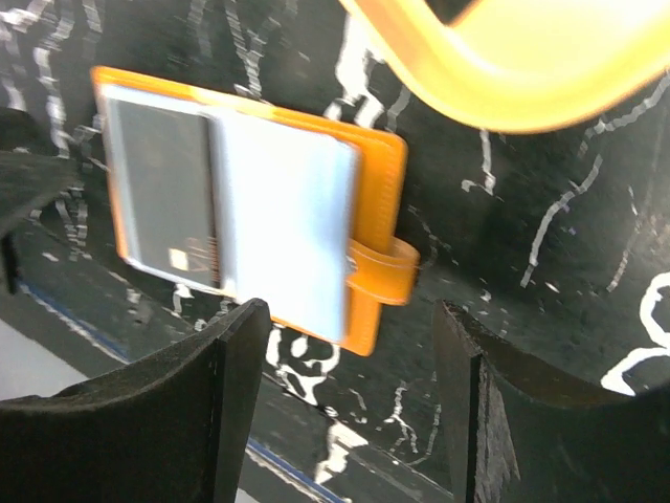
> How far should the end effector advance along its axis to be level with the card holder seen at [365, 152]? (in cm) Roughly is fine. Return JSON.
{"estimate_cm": 6}
